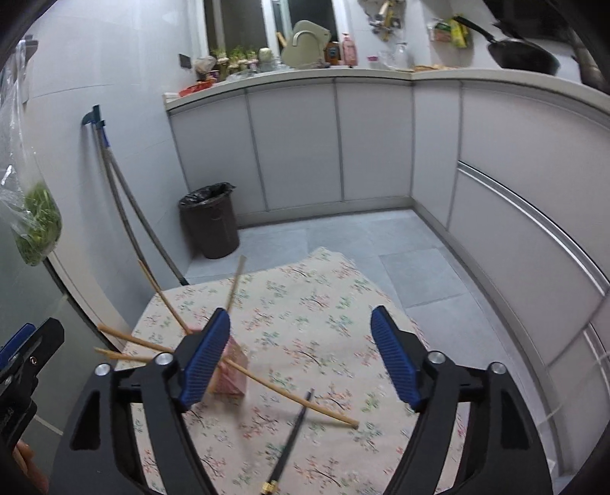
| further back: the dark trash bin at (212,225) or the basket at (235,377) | The dark trash bin |
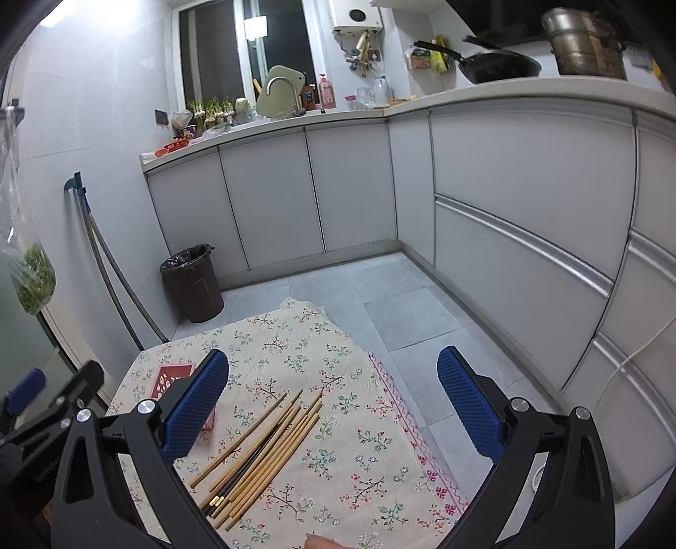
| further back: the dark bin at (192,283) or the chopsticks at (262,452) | The dark bin |
